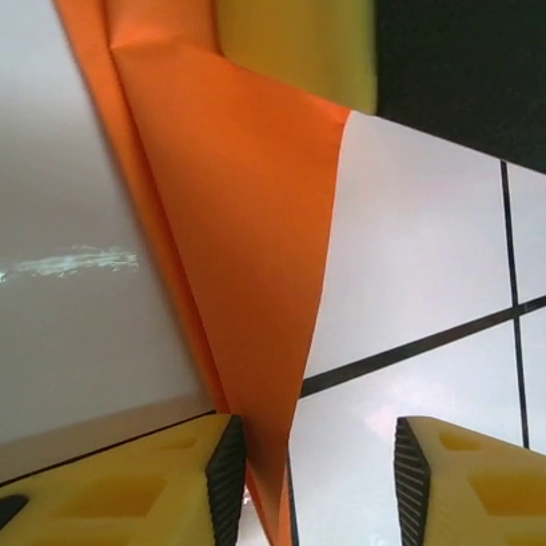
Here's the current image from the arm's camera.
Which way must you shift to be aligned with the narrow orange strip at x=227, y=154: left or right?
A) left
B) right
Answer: A
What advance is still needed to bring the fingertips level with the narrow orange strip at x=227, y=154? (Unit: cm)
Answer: 2.4 cm
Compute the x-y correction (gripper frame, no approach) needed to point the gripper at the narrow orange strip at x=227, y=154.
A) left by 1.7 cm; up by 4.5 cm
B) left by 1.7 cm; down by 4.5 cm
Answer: A
